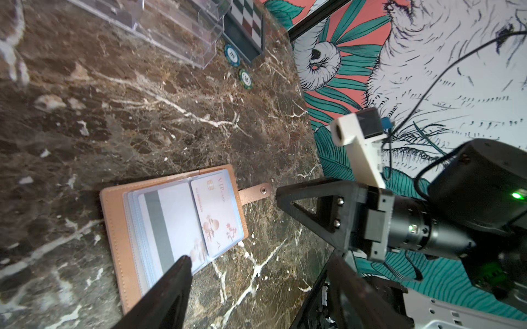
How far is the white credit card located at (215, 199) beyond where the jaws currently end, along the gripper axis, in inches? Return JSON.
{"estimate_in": 5.2}

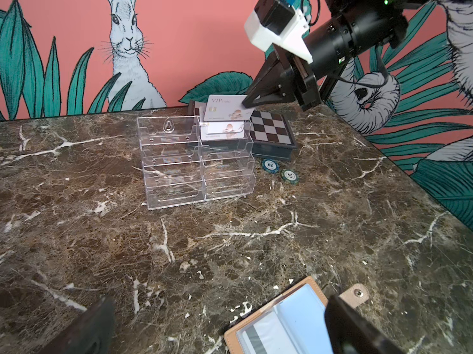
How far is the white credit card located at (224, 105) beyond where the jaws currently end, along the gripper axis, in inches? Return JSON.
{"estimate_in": 12.1}

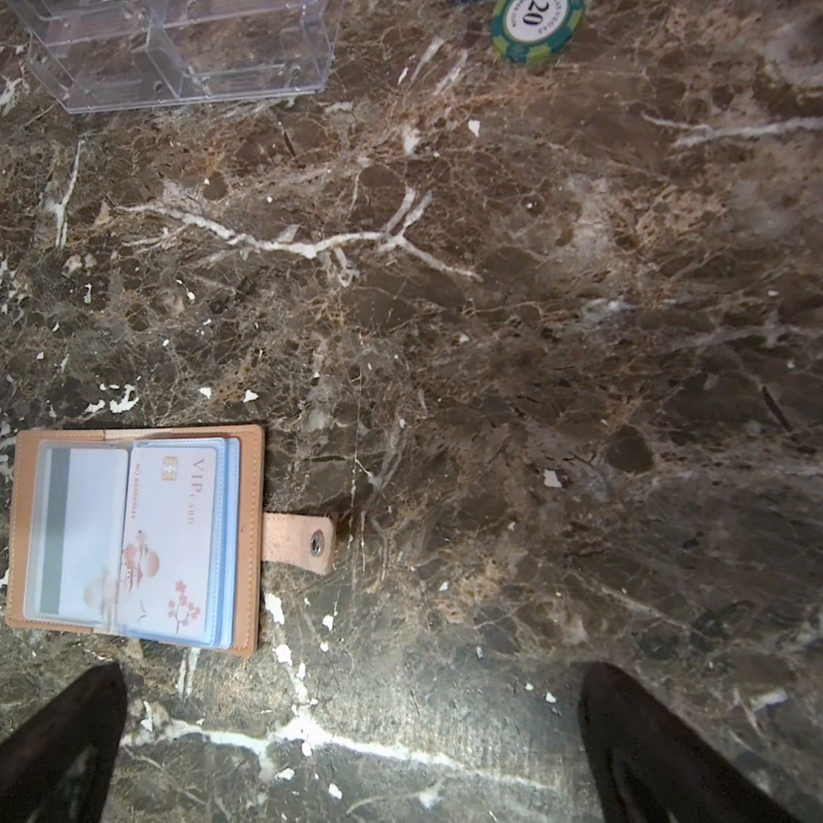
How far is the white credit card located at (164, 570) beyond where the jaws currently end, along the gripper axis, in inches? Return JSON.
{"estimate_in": 4.7}

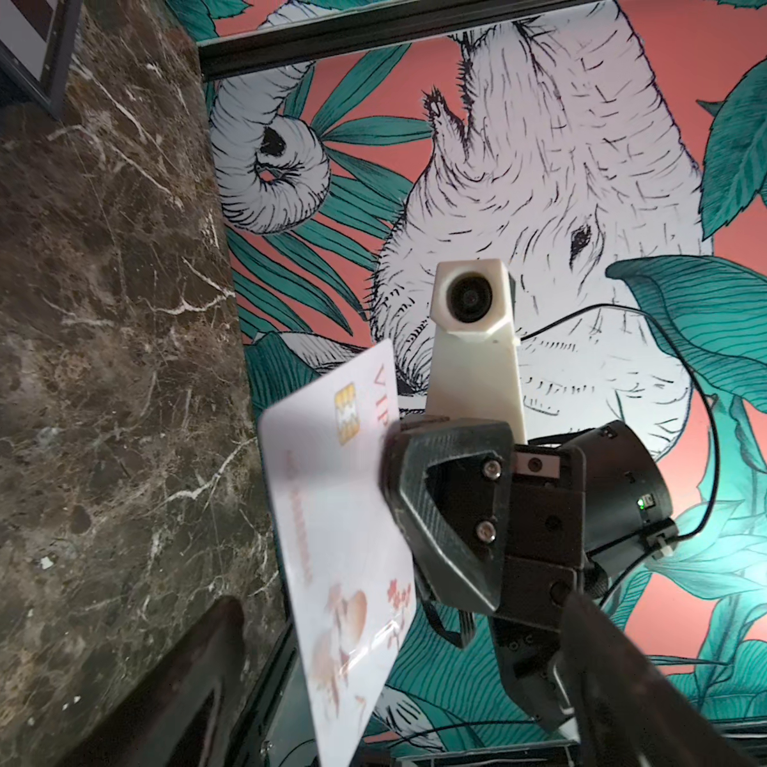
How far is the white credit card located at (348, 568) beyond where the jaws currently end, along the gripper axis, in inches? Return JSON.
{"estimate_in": 0.3}

